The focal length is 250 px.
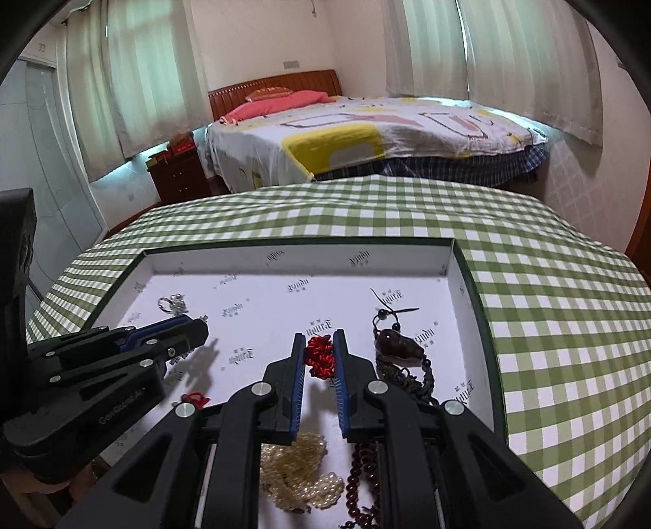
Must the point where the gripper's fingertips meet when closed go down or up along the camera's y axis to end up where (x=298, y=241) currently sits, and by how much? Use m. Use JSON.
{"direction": "up", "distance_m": 0.067}

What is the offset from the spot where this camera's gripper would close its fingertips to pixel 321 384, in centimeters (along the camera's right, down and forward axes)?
(0.1, 2.7, 1.2)

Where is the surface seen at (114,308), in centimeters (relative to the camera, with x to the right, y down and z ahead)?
(-22.1, 3.2, 20.3)

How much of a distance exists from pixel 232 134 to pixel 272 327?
91.2 centimetres

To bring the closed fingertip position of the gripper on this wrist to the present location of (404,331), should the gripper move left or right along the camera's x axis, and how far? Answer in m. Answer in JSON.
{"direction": "right", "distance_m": 0.058}

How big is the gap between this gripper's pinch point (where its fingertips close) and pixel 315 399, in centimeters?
3.5

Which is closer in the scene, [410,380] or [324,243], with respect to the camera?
[410,380]

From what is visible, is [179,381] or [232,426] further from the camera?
[179,381]

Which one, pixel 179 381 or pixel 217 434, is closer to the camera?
pixel 217 434

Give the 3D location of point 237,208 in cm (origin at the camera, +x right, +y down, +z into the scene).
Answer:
(-12.6, -11.1, 36.6)

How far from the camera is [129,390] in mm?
69

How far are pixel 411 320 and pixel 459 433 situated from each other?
11.9cm

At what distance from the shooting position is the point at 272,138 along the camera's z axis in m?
0.449

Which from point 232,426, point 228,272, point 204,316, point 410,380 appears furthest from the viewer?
point 228,272

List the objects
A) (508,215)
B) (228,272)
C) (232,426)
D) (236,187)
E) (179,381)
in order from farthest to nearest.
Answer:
(236,187) > (508,215) > (228,272) > (179,381) > (232,426)

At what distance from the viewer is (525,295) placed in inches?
6.26

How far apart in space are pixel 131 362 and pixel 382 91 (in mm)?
2444

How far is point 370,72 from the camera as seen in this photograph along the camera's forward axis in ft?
5.469

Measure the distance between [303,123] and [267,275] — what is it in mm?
551

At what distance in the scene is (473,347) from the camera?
0.123 meters

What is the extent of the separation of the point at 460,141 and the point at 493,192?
35.9 centimetres

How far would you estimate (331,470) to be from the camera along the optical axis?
0.101m

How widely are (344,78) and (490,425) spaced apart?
2922 millimetres

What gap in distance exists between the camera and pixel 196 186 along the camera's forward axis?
1.855 metres

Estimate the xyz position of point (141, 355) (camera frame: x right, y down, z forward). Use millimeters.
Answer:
(-86, 37, 95)

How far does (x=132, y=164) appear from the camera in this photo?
5.514 ft

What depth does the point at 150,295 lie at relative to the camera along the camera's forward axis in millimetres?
233
